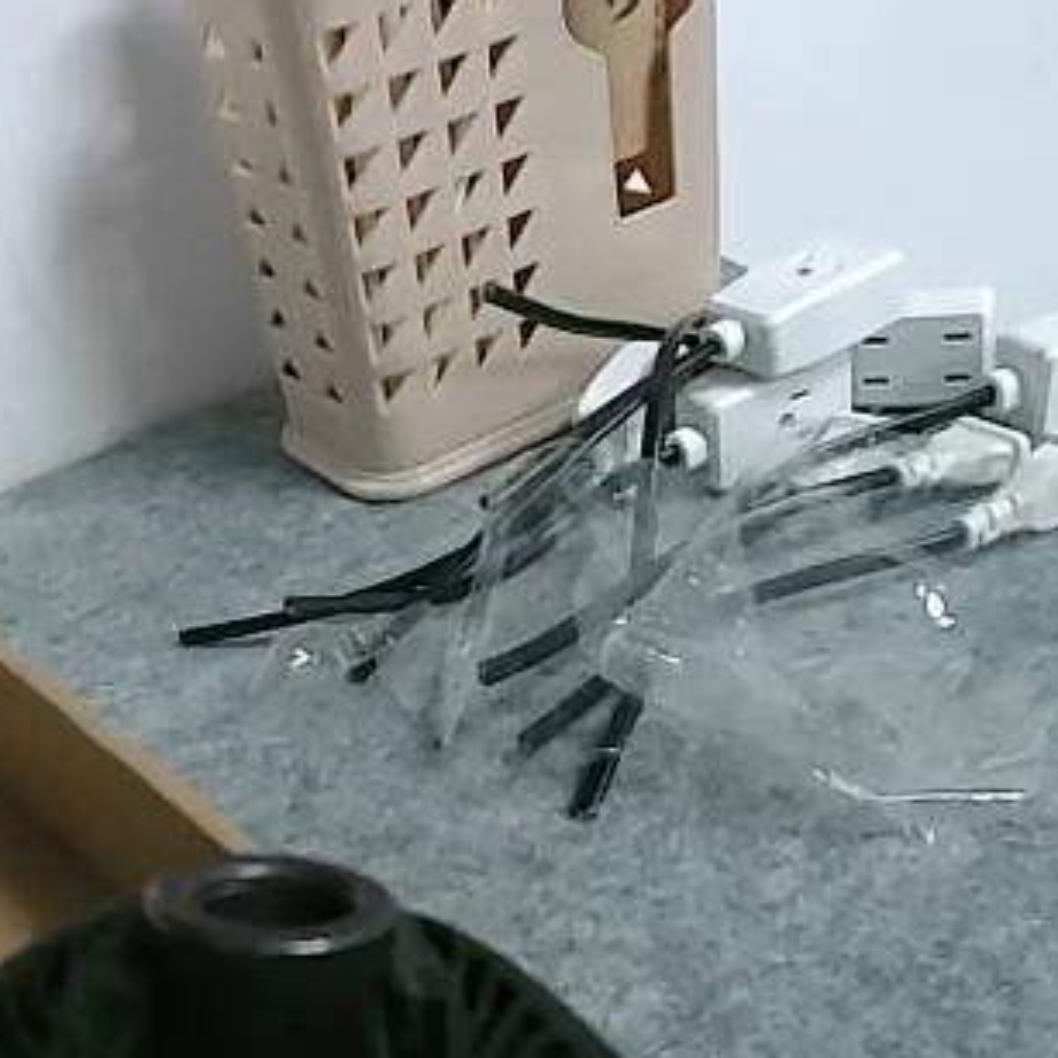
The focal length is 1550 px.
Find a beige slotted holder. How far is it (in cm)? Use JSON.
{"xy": [460, 136], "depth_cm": 41.6}
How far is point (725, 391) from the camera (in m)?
0.41
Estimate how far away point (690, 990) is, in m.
0.28
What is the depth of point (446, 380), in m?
0.45
